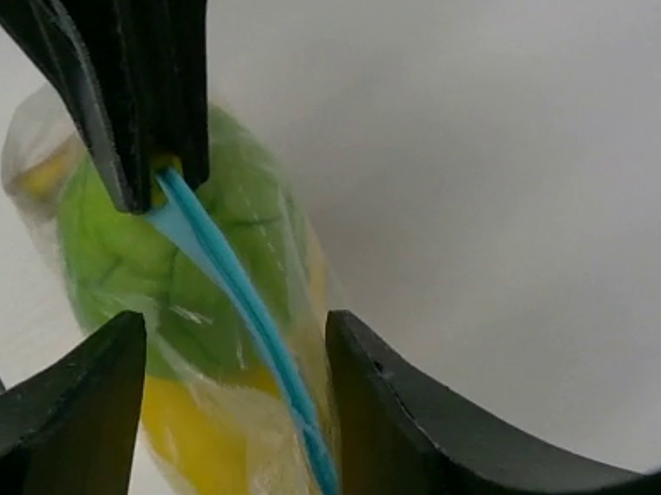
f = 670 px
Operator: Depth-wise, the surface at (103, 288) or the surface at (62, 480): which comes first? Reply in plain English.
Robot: For the surface at (103, 288) versus the surface at (62, 480), closer to the camera is the surface at (62, 480).
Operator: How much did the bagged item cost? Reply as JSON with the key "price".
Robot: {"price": "can't tell from the photo"}
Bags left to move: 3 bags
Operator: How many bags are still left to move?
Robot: There are 3 bags left to move.
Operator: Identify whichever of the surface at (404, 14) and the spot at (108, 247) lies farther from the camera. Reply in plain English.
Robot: Looking at the surface at (404, 14) and the spot at (108, 247), the one further back is the surface at (404, 14).
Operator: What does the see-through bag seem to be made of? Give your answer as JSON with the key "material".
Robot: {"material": "plastic"}
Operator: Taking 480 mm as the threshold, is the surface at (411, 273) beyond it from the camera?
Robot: No.
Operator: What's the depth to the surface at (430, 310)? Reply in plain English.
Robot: In camera coordinates, the surface at (430, 310) has a depth of 357 mm.
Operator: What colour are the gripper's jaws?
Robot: The gripper's jaws are black.
